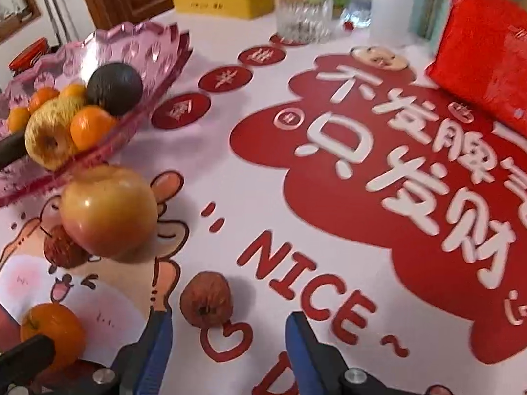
- Distance (the small wrinkled brown fruit located at (60,249), the small wrinkled brown-red fruit located at (207,300)) (cm): 12
- the small wrinkled brown-red fruit located at (207,300) distance to camera (cm): 16
- true width of the small wrinkled brown-red fruit located at (207,300) (cm): 3
- the pink bowl located at (158,51) camera depth (cm): 26
